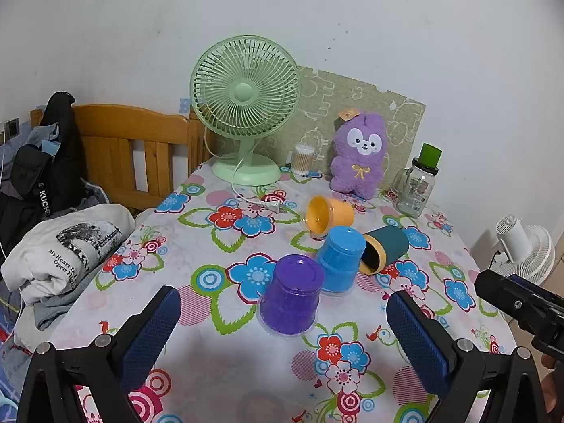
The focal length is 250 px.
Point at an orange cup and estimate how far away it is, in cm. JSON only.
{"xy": [325, 213], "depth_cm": 43.9}
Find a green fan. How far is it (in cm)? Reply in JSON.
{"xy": [244, 82], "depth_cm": 40.0}
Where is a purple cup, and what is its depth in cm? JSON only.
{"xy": [292, 295], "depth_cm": 23.7}
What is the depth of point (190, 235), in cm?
38.6
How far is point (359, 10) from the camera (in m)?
0.448
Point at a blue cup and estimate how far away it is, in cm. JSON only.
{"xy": [341, 251], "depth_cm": 29.9}
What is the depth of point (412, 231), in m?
0.525
